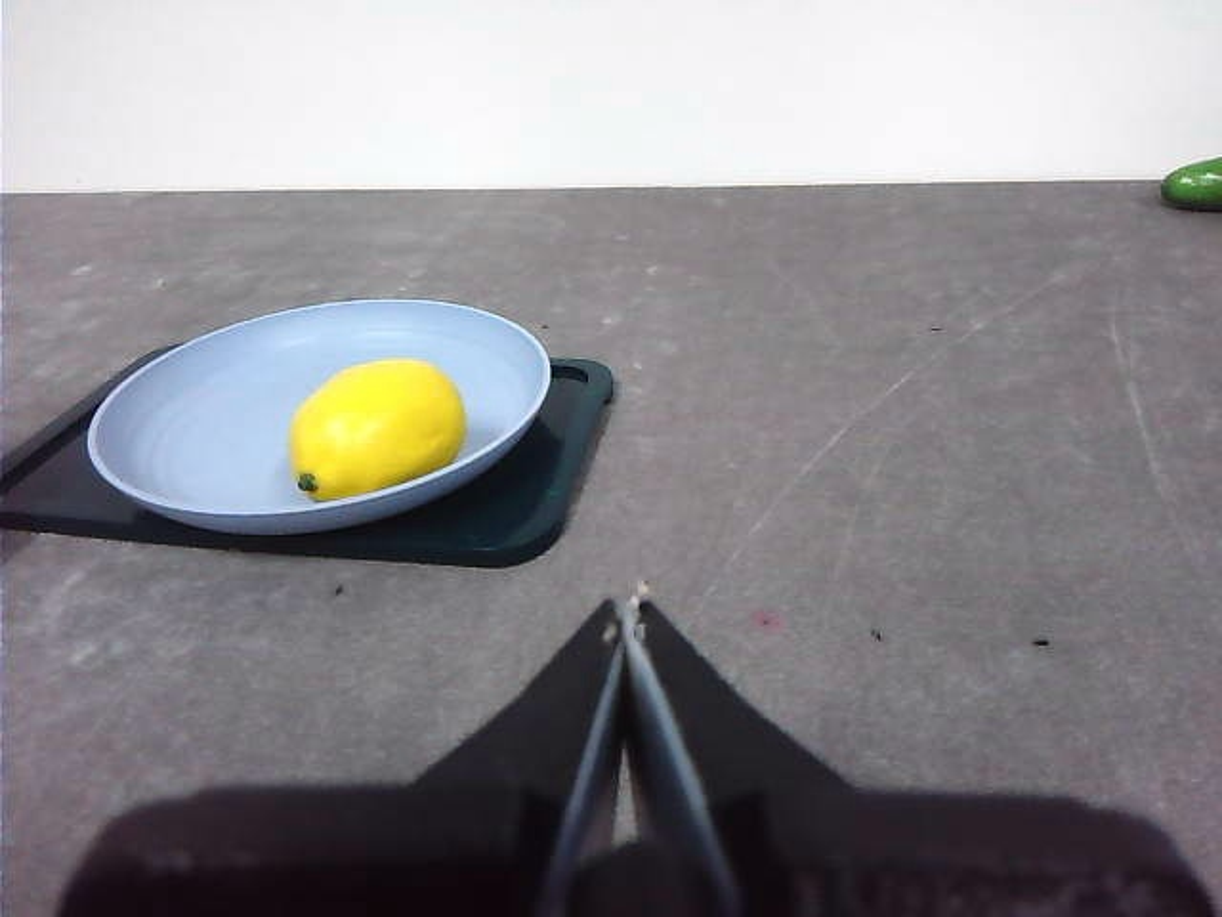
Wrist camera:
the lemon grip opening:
0.068 m.
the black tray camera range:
0.348 m.
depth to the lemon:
0.326 m.
